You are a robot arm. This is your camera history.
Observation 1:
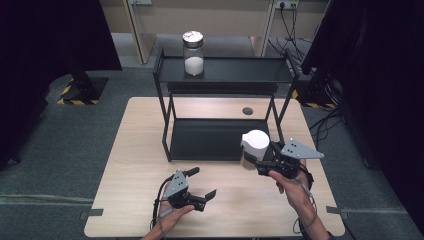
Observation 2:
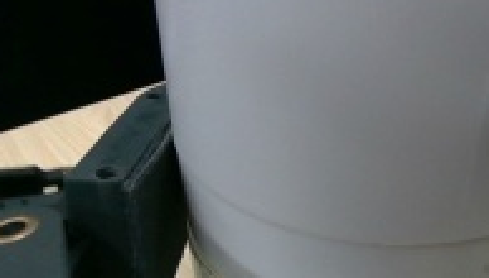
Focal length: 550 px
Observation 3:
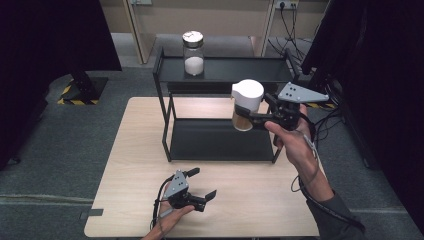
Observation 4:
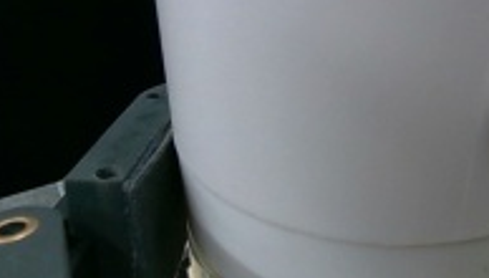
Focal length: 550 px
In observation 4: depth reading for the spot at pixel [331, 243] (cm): 6.1
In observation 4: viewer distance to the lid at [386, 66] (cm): 4.9
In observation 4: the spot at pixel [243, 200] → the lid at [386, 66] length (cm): 2.4
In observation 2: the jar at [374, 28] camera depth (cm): 4.6
